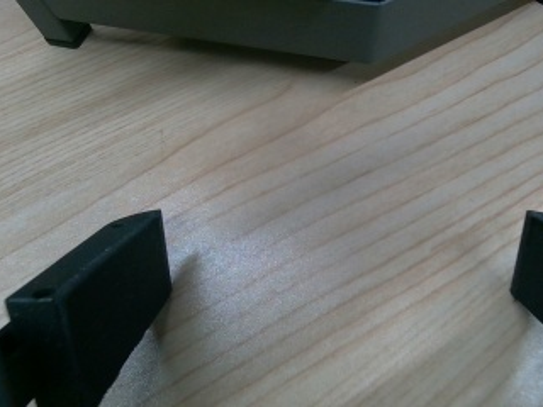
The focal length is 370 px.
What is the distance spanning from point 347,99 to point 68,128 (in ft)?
0.271

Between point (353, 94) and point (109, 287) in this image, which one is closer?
point (109, 287)

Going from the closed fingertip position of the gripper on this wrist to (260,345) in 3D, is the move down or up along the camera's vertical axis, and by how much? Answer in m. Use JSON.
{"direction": "down", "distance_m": 0.026}

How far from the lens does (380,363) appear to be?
0.271ft

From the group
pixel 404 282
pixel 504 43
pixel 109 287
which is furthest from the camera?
pixel 504 43

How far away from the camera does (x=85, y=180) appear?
0.103 m

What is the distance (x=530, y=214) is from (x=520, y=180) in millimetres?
33

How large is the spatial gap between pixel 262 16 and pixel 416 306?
8.6 centimetres

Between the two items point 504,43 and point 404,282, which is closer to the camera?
point 404,282

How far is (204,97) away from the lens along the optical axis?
0.114m

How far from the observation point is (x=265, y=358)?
84 millimetres

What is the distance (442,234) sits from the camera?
3.74 inches

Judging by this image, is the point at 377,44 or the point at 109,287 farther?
the point at 377,44

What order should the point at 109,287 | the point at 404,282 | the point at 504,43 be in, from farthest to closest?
1. the point at 504,43
2. the point at 404,282
3. the point at 109,287

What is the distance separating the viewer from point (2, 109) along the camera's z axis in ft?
0.369

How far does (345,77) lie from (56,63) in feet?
0.298

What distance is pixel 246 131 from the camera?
0.357 feet

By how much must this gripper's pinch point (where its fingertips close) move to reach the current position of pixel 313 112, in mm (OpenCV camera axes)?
(-7, -34, 0)

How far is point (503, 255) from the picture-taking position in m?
0.093

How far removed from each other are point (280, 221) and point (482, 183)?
5.9 cm

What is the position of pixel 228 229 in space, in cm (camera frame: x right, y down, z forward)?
(-1.1, 0.7, 9.7)

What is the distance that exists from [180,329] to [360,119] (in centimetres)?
7.7

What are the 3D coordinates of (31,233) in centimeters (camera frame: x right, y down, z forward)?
(-6.0, 0.8, 9.7)

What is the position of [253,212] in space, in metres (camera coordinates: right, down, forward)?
(-0.004, 0.002, 0.098)

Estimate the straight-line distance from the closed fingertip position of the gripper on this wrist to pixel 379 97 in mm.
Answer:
43

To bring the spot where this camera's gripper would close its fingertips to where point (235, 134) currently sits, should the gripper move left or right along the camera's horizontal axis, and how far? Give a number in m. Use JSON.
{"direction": "left", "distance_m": 0.030}

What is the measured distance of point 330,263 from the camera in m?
0.093
